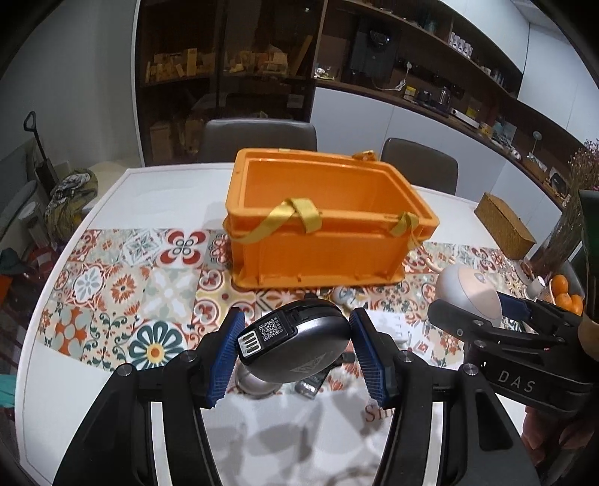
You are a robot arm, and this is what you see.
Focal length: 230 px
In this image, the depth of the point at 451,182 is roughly 73.6 cm.
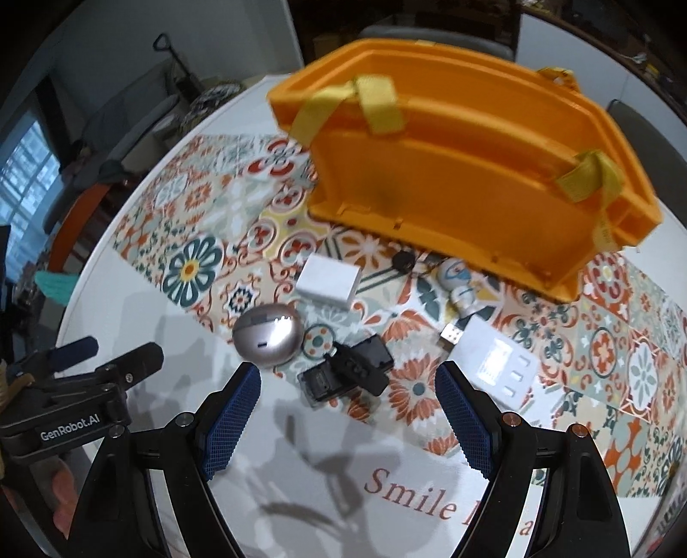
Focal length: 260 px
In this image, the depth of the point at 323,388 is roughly 18.6 cm.
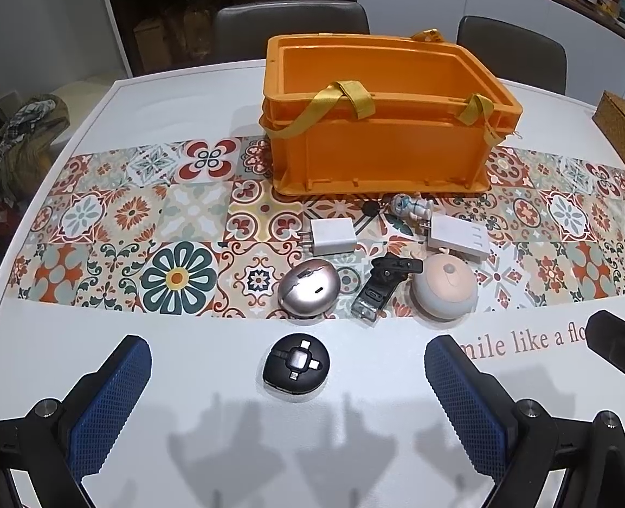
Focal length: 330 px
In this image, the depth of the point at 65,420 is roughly 5.8 cm.
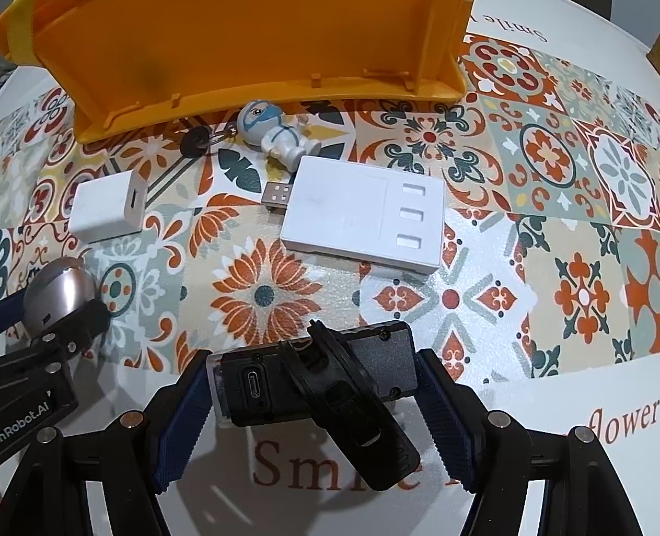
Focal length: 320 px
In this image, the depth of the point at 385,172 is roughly 15.3 cm.
